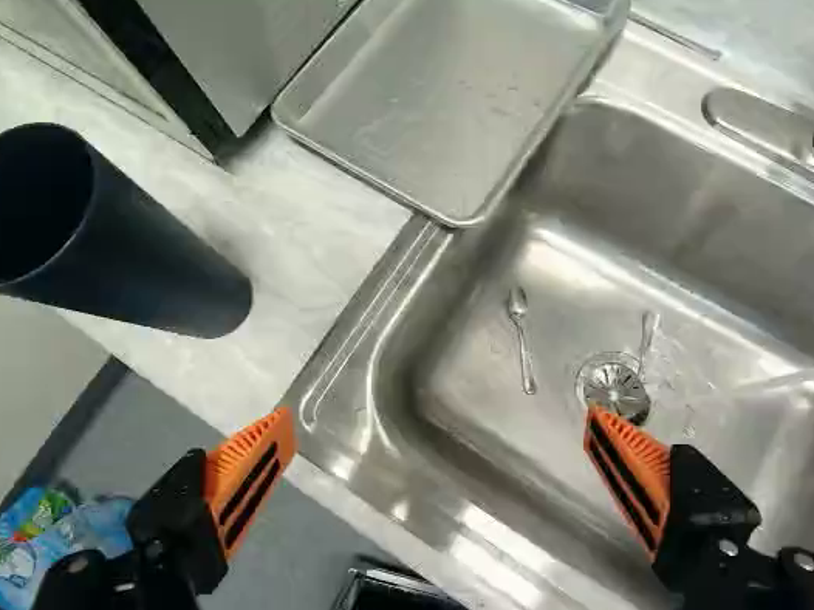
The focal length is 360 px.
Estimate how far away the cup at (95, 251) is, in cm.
19.3
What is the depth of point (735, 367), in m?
0.482
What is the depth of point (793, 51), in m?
0.334
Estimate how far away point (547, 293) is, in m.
0.513
